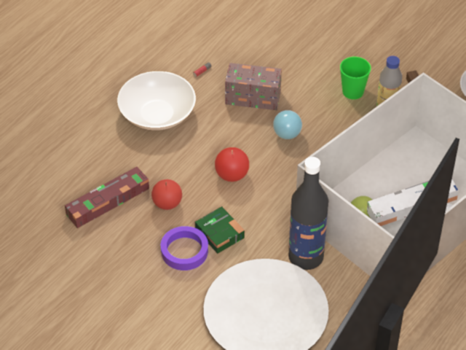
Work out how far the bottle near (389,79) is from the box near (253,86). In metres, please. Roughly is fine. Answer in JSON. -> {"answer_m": 0.3}
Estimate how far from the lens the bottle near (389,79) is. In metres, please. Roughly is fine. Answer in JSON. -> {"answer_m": 3.0}
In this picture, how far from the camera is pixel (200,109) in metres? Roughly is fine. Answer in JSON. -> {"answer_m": 3.1}
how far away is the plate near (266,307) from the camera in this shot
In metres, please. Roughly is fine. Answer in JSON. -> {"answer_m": 2.7}
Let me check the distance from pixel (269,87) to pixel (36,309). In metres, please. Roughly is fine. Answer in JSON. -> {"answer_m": 0.8}
